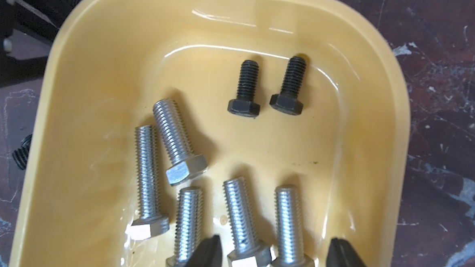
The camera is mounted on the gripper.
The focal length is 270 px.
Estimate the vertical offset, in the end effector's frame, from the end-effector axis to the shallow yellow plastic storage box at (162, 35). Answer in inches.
1.7 up
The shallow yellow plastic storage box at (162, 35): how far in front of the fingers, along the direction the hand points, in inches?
4.2
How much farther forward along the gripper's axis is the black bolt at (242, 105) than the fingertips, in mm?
81
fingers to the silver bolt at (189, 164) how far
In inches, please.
3.3
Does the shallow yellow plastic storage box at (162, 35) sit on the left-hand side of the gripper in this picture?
yes
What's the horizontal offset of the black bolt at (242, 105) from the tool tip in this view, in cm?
1.9 left
